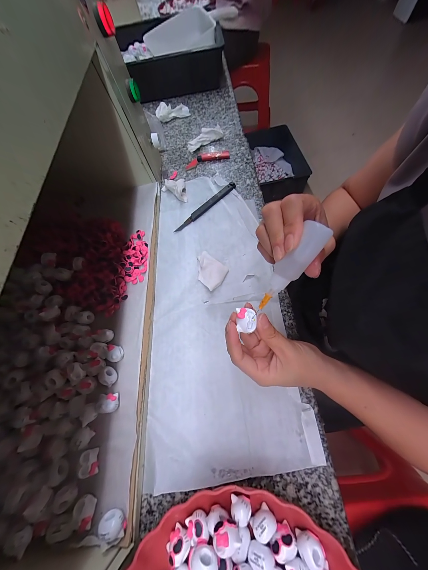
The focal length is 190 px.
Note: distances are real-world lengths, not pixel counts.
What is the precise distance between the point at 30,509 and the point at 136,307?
24.4cm

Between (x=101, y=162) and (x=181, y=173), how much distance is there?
0.579 ft

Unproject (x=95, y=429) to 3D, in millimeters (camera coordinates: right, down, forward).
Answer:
(-156, 189, 254)

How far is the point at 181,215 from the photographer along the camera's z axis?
0.405 metres

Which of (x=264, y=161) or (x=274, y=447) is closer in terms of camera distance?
(x=274, y=447)

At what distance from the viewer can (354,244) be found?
0.245 metres

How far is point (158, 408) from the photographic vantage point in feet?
0.879

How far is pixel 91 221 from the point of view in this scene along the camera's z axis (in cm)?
39.5

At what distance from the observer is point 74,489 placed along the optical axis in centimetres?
22.7

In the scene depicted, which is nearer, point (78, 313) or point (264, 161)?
point (78, 313)

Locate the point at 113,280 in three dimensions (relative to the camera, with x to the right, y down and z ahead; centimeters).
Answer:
(-17.0, -0.8, 32.8)

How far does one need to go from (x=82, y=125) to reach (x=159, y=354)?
0.437 metres

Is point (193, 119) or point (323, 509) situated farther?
point (193, 119)

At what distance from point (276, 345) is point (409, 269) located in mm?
155

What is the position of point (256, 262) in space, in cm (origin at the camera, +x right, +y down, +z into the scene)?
(7.3, -3.8, 33.6)

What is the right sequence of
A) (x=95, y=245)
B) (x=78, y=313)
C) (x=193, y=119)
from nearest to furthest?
1. (x=78, y=313)
2. (x=95, y=245)
3. (x=193, y=119)

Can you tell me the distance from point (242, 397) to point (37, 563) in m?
0.253

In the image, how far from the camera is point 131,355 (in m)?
0.286

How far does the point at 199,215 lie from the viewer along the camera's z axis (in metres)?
0.396

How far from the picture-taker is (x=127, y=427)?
0.829 ft

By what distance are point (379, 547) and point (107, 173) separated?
0.931 meters

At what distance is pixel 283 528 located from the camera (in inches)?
8.00

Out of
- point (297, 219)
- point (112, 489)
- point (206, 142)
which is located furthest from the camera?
point (206, 142)
